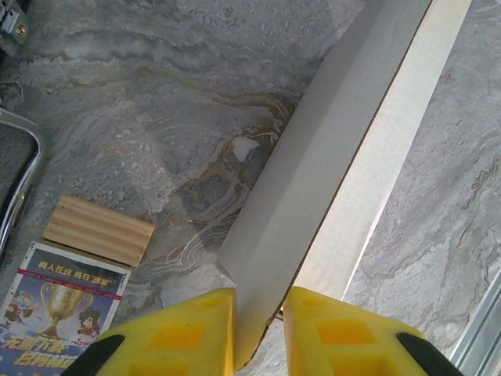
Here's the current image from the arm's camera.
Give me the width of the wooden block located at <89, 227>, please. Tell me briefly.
Roughly 2.9 cm.

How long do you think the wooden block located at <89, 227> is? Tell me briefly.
around 5.9 cm

